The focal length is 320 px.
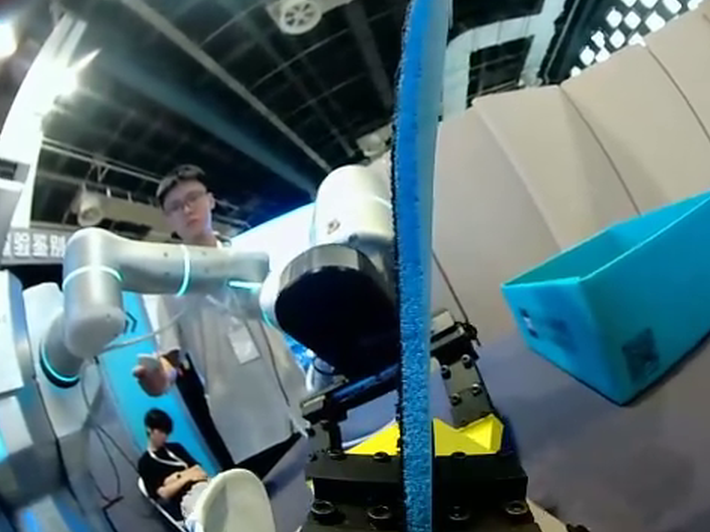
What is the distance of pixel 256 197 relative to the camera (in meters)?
6.66

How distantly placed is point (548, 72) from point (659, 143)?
4952mm

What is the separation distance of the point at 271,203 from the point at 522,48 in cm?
612.4

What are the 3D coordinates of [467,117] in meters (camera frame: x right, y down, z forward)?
(0.626, -0.920, 1.691)

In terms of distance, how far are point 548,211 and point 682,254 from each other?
59.71 inches

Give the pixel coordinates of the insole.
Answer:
(415,311)

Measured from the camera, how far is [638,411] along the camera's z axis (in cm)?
17.9

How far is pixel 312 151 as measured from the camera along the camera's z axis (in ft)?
20.94

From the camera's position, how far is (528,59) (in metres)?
4.63

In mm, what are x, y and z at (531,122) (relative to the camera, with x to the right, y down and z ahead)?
(1024, -933, 1596)

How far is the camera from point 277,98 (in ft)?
15.97

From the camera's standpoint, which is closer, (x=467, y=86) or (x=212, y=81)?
(x=212, y=81)

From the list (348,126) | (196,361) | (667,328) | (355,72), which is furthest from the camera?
(348,126)

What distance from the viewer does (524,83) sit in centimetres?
508.4

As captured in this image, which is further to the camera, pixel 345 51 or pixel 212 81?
pixel 345 51

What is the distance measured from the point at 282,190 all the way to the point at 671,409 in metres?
6.97

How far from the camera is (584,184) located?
1.51m

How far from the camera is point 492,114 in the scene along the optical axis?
1614mm
